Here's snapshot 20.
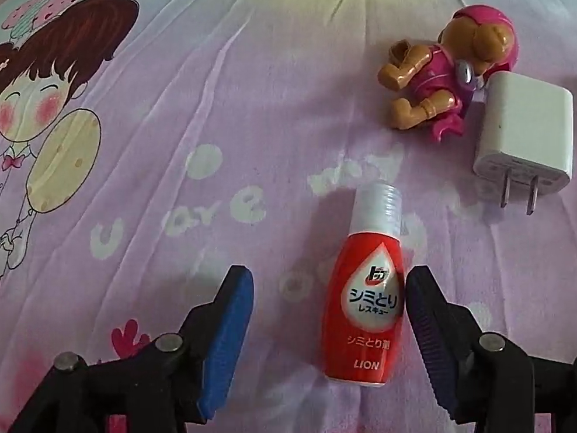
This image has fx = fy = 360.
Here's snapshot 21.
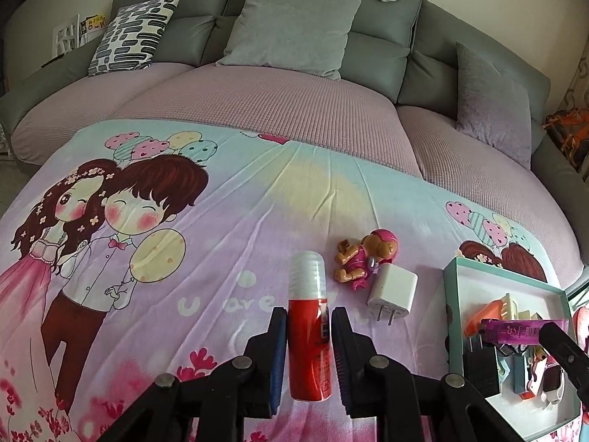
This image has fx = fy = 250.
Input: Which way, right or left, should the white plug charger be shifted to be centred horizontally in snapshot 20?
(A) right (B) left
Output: B
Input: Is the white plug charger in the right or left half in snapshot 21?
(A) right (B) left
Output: A
